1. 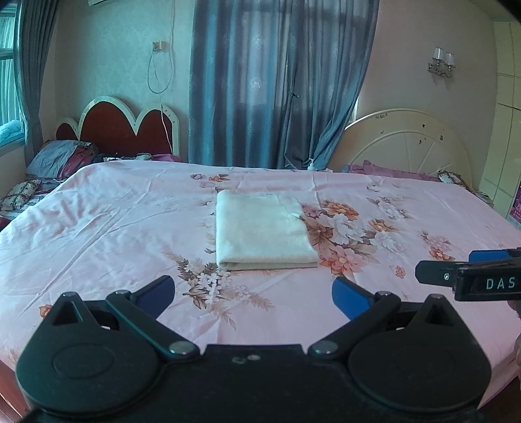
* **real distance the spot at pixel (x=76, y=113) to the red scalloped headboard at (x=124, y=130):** 0.67 metres
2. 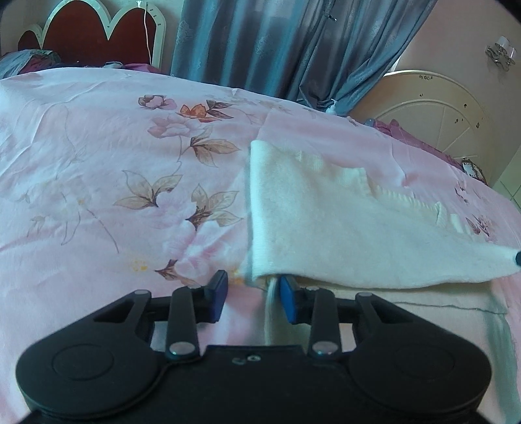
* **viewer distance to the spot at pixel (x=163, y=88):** 0.31 metres
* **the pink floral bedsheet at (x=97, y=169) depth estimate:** 0.18 metres
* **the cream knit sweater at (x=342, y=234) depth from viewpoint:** 0.20 metres
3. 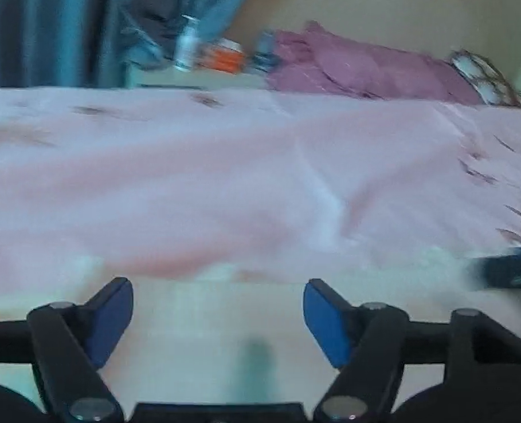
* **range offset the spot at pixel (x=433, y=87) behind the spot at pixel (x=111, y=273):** 1.41 metres
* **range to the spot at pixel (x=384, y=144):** 0.39 metres
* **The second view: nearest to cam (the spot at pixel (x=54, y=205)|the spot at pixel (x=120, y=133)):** the spot at pixel (x=54, y=205)
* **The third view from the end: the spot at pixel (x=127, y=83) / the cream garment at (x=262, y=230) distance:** 2.05 metres
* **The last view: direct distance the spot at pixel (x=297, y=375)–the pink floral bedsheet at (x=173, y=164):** 0.16 metres
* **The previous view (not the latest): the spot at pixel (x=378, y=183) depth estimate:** 0.29 metres
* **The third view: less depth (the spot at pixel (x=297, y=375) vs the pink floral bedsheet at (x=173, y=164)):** the spot at pixel (x=297, y=375)
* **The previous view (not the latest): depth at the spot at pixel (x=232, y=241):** 0.17 metres
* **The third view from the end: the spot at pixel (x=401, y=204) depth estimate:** 0.72 metres
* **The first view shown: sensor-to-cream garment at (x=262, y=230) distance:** 0.49 metres
